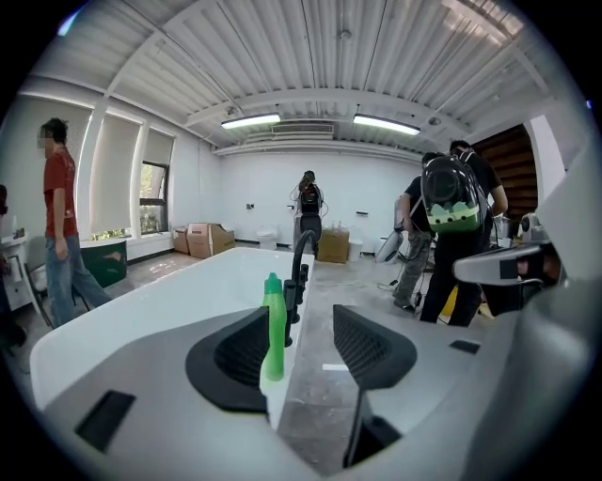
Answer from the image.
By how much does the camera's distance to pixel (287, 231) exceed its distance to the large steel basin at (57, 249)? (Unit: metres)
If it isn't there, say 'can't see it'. can't see it
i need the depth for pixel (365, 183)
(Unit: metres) 3.00 metres, roughly.
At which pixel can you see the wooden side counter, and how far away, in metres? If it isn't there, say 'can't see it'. can't see it
